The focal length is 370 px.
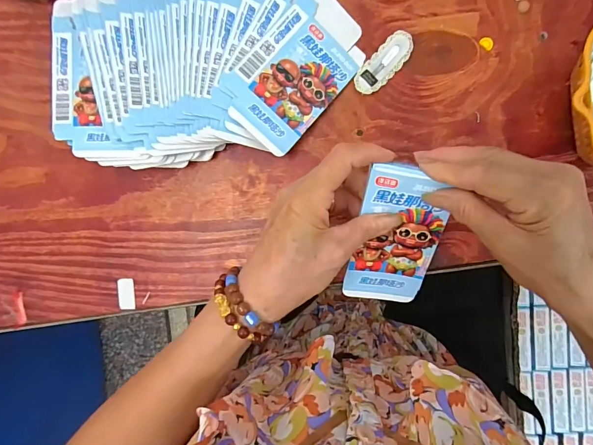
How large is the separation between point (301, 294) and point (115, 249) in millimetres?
246

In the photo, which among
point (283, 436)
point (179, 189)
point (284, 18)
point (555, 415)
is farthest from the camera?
point (555, 415)

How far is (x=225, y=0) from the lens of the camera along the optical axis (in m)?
0.332

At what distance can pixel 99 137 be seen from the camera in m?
0.352

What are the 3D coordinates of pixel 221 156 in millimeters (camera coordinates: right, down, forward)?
(-75, -67, 377)

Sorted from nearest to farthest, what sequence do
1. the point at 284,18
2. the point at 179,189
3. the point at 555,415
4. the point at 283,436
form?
the point at 283,436 → the point at 284,18 → the point at 179,189 → the point at 555,415

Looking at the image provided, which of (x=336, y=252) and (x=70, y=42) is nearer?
(x=336, y=252)

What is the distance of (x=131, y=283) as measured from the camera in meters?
0.399

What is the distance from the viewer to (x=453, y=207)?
243mm

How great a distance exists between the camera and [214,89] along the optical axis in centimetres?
33.7

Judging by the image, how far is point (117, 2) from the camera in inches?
13.13

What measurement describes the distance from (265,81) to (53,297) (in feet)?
1.053

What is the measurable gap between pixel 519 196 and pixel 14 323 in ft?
1.636

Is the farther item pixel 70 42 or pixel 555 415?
pixel 555 415

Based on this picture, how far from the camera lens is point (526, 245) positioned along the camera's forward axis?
20.9cm

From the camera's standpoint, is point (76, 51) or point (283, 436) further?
point (76, 51)

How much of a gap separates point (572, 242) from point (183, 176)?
0.335 meters

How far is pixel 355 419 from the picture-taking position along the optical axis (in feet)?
0.744

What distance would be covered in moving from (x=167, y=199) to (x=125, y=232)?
57mm

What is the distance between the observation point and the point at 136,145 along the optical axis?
0.342 m

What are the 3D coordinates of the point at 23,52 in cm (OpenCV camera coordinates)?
(-28.5, -17.9, 40.6)

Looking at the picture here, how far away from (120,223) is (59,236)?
0.229 feet

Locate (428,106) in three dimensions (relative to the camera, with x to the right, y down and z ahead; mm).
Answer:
(128, -113, 346)
